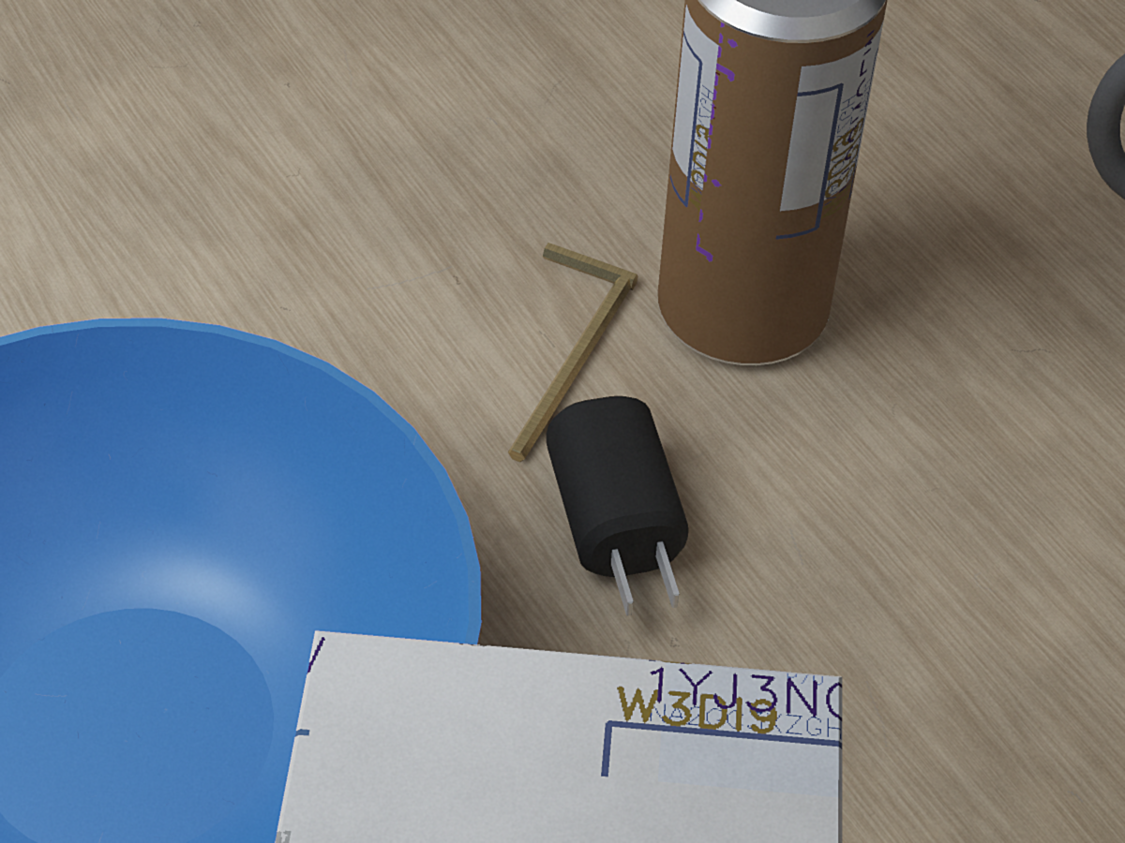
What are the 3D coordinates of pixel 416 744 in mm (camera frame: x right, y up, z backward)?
(-26, -57, -380)

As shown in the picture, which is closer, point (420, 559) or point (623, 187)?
point (420, 559)

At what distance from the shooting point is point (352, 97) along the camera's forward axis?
0.726 metres

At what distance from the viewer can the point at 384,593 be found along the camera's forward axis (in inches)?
22.21

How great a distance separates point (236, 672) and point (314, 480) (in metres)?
0.055

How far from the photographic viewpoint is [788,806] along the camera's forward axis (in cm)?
37.4

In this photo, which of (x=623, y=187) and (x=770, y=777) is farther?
(x=623, y=187)

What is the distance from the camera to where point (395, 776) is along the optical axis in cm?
37.5

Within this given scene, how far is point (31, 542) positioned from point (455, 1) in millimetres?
272

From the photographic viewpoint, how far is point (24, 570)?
58.5 cm

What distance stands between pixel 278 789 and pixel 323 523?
2.88 inches

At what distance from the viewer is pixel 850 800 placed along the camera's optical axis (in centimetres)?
56.0

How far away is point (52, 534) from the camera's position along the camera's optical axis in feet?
1.930

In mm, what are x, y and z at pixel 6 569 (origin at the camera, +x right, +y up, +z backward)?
(-150, -40, -583)

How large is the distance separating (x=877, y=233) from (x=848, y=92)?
0.124 m

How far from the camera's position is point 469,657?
0.392m

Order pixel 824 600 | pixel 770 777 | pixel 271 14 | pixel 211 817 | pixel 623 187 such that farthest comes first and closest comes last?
pixel 271 14, pixel 623 187, pixel 824 600, pixel 211 817, pixel 770 777

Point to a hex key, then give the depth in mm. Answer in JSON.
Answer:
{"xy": [583, 344], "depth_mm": 652}
